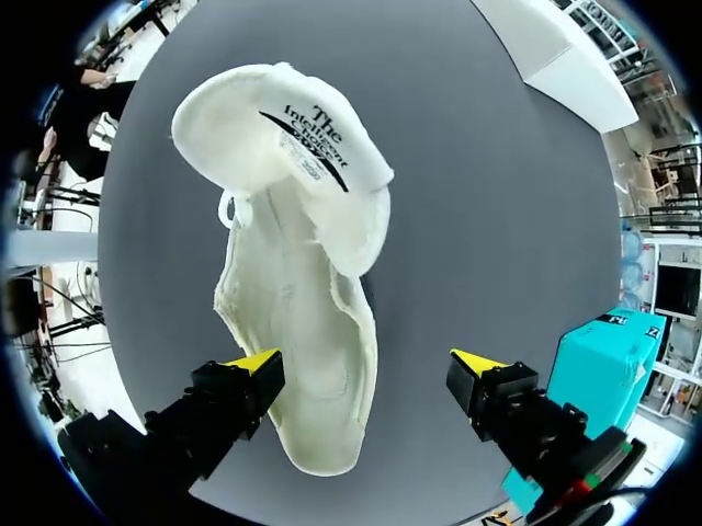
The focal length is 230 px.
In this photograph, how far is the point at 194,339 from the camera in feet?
0.619

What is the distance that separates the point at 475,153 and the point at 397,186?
10.4 centimetres

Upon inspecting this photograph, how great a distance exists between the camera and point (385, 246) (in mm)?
205

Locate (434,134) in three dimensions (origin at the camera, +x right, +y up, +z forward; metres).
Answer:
(0.071, 0.142, 0.203)

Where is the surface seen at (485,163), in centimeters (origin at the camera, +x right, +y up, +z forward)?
(13.2, 11.8, 21.2)

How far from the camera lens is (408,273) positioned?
8.24 inches

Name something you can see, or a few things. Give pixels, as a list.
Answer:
- teal box (598, 367)
- shoe (297, 318)

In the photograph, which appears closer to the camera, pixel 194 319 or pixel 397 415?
pixel 194 319

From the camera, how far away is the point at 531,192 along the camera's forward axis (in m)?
0.222

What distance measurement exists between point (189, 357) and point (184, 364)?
0.015 meters

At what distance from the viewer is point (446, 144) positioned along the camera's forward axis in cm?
20.5

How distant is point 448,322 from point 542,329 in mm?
159

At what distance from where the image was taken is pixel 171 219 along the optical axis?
17.7cm

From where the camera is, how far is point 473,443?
240mm

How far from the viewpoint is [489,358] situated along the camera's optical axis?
0.748 feet

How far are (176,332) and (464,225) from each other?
1.092ft

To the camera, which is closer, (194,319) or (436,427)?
(194,319)
